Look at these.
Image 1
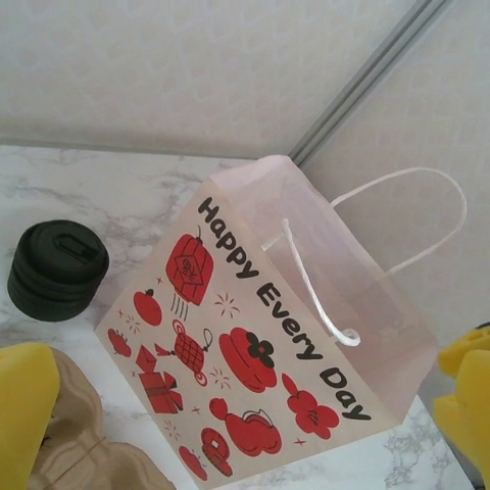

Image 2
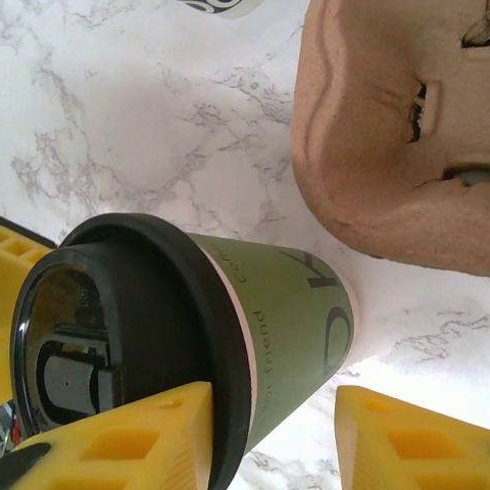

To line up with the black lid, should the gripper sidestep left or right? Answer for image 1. left
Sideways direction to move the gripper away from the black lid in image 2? right
